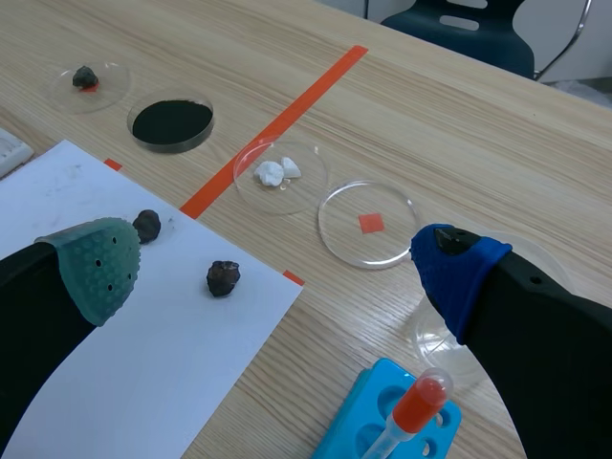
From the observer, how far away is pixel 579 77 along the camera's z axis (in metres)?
1.508

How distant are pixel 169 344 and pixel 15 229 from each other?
182 mm

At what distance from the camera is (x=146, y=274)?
30.6cm

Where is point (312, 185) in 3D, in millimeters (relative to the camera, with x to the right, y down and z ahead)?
(0, -40, 361)

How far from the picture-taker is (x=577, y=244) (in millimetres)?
334

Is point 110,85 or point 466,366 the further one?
point 110,85

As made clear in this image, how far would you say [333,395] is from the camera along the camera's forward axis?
10.33 inches

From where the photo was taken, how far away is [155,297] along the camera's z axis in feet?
0.972

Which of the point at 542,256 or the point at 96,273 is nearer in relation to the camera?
the point at 96,273

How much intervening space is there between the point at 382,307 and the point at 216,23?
0.442m

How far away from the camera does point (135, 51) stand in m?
0.469

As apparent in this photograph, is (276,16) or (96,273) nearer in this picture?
(96,273)

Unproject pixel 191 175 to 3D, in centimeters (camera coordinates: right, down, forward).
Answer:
(-11.7, -5.1, 36.4)

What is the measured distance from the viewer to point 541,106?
0.432m

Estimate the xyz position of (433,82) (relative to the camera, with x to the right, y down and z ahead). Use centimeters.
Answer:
(14.7, -17.6, 45.1)

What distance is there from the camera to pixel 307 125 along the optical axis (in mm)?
405

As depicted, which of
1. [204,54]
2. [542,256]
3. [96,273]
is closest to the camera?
[96,273]

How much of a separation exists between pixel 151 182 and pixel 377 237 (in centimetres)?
22.0

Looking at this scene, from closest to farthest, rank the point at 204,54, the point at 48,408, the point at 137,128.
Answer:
1. the point at 48,408
2. the point at 137,128
3. the point at 204,54

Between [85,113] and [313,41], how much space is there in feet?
0.948

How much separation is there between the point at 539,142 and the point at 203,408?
1.361ft

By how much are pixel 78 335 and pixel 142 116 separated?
0.362 metres

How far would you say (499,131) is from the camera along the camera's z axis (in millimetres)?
408
